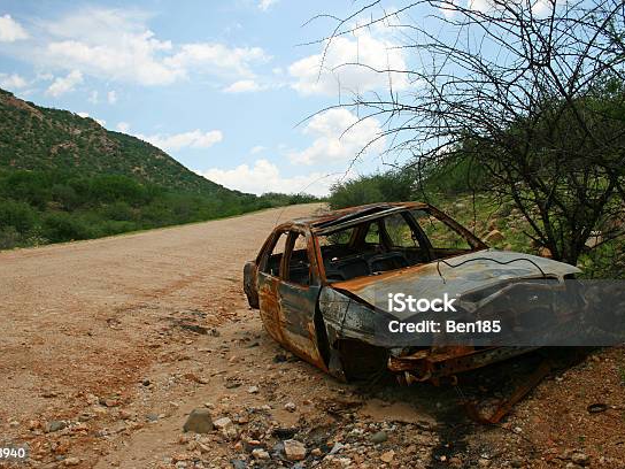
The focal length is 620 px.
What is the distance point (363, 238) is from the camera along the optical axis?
7.44 metres

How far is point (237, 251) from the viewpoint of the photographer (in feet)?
52.8

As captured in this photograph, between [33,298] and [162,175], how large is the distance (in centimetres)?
6301

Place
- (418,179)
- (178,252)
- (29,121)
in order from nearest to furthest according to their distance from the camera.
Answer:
(418,179) < (178,252) < (29,121)

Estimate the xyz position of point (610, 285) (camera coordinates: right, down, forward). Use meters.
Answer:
(2.58, 0.44, 5.40)

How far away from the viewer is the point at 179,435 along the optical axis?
15.4ft

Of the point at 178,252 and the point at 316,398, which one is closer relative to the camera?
the point at 316,398

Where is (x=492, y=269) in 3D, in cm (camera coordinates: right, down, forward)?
(145, 28, 503)

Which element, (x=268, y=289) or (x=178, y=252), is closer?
(x=268, y=289)

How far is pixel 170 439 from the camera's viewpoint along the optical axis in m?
4.61

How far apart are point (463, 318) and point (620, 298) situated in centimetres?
191

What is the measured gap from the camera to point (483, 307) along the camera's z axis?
4471 millimetres

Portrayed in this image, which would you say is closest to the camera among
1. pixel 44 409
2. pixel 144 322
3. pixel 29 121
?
pixel 44 409

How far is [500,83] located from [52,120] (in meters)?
65.0

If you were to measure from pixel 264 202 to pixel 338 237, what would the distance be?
32.6 m

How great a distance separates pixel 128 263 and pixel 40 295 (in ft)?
11.9

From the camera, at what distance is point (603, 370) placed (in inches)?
192

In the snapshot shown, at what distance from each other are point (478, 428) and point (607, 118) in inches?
114

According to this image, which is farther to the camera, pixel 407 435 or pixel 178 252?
pixel 178 252

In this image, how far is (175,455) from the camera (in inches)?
170

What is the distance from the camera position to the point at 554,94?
543 centimetres

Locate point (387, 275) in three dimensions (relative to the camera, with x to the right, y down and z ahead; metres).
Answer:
(0.65, 0.35, 5.38)

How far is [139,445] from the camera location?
15.0 feet
